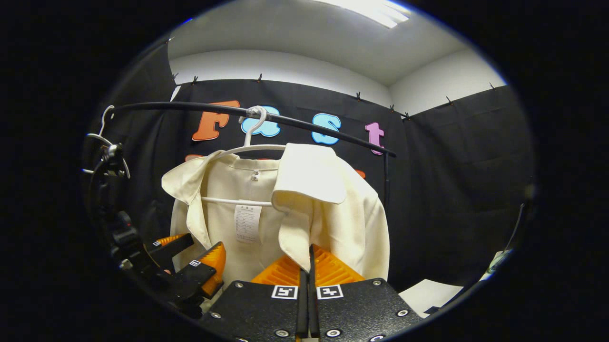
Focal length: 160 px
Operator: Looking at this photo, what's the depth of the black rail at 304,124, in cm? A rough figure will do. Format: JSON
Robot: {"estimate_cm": 30}
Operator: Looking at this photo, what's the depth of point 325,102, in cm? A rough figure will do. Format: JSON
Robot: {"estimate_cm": 97}
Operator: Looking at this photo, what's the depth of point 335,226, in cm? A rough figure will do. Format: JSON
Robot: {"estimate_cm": 14}
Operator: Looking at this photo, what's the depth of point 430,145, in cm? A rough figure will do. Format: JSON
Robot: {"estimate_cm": 94}
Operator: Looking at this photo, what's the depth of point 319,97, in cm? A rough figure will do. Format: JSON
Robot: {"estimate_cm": 97}
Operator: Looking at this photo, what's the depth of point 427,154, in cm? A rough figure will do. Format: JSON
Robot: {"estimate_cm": 96}
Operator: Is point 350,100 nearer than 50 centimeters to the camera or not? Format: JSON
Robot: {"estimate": false}
